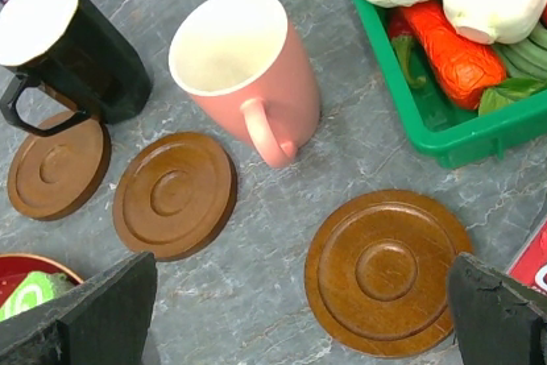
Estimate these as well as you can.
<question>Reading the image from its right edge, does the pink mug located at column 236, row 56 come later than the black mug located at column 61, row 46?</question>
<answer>no</answer>
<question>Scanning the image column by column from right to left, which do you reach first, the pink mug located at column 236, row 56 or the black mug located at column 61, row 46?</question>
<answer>the pink mug</answer>
